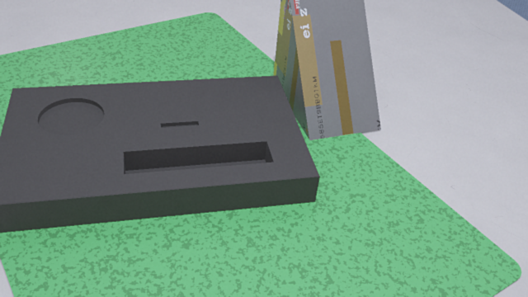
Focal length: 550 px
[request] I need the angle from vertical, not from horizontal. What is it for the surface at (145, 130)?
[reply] Approximately 90 degrees
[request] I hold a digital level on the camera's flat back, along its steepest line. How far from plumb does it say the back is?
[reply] Approximately 39 degrees
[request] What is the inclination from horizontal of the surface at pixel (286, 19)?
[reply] Approximately 90 degrees
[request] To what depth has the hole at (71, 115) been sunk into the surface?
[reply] Approximately 4 millimeters
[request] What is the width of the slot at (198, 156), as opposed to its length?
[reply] Approximately 24 millimeters
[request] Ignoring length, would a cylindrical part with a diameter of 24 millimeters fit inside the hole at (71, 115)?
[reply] Yes
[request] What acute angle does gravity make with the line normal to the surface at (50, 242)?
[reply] Approximately 0 degrees
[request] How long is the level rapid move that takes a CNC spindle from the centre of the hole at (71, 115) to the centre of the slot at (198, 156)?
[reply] Approximately 108 millimeters
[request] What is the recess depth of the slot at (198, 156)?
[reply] Approximately 18 millimeters
